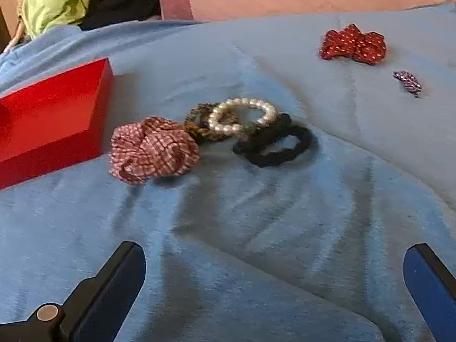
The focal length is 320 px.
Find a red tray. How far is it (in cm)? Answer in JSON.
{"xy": [46, 126], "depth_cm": 37.3}
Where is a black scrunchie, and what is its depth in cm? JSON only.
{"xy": [249, 147], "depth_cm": 27.8}
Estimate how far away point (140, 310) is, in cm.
17.1
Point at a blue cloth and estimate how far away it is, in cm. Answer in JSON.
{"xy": [275, 324], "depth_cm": 15.8}
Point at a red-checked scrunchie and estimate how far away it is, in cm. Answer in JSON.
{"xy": [153, 147], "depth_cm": 24.9}
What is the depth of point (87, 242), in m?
0.216
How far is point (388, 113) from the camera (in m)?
0.309
